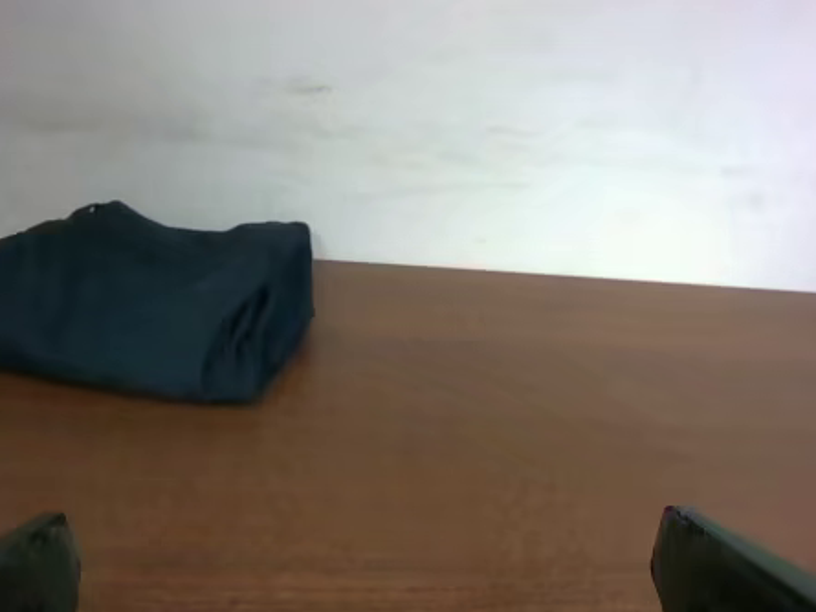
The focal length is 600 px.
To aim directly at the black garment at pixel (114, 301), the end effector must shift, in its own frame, down.
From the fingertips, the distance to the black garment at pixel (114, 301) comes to 37.9 centimetres.
